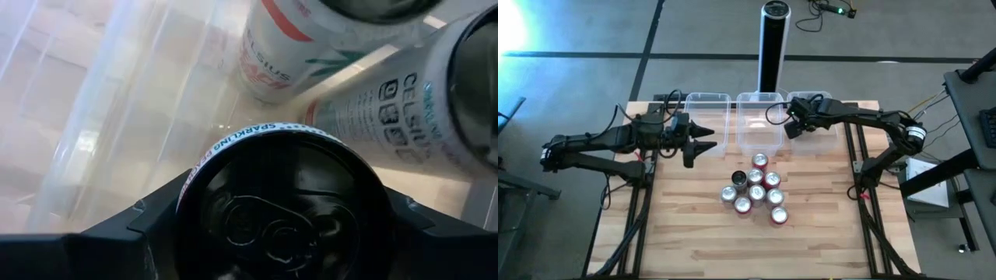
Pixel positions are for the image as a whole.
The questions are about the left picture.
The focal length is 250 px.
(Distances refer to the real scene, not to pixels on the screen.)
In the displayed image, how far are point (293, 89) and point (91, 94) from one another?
166mm

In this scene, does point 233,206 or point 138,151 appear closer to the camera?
point 233,206

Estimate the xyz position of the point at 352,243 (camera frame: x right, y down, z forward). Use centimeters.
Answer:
(3.0, 3.0, 7.3)

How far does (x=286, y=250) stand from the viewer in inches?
2.82

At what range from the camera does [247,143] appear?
7.1 cm

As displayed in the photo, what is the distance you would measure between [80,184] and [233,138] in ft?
0.624

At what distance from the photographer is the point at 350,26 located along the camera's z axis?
0.073 m

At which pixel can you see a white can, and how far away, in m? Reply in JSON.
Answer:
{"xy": [284, 206], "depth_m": 0.072}

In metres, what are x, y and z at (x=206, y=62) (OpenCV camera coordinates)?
(-0.037, -0.067, 0.219)

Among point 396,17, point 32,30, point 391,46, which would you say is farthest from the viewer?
point 391,46

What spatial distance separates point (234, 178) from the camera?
0.237 ft

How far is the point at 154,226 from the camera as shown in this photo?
0.204ft

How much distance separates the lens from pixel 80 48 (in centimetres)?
20.7

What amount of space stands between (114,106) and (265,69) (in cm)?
14.5

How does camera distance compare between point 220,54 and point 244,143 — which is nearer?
point 244,143

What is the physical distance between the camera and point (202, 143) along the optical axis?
217 millimetres

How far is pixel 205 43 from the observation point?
8.65 inches
